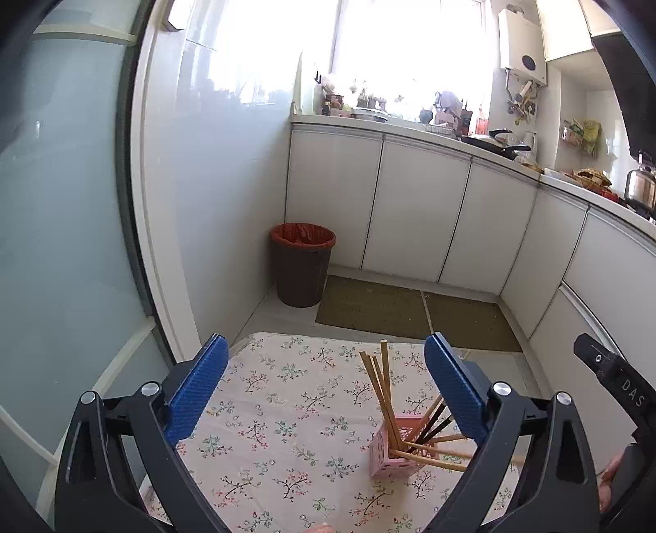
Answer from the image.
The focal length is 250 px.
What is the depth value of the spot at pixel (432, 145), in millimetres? 916 millimetres
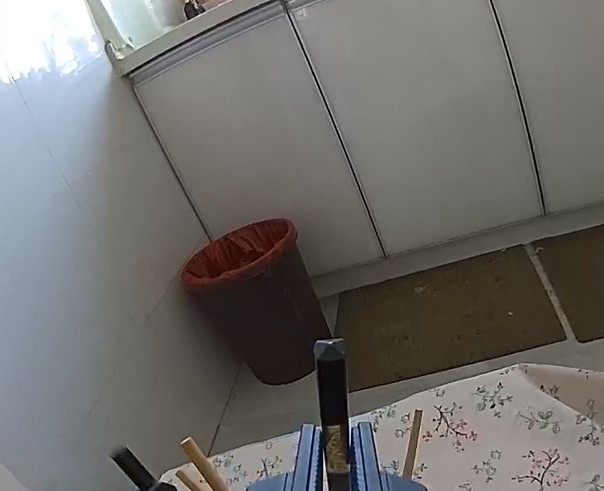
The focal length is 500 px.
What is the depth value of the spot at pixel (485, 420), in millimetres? 439 millimetres
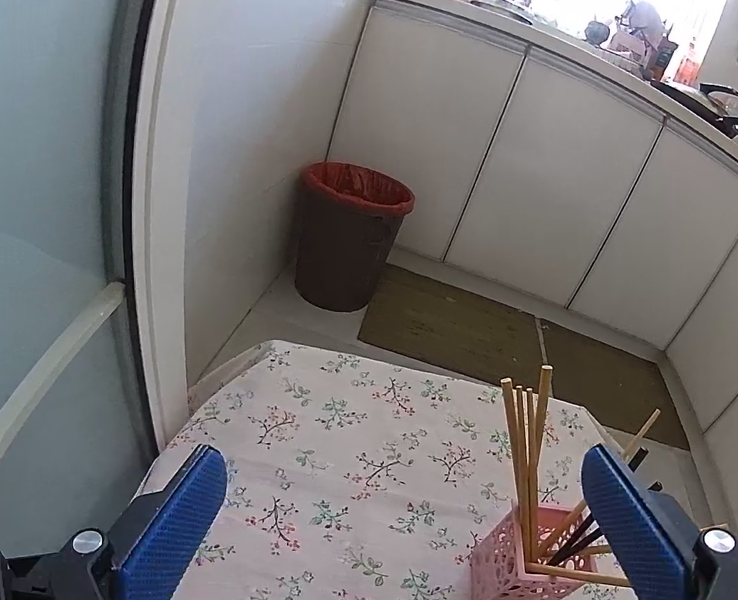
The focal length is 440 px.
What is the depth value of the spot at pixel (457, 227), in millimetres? 1187 millimetres
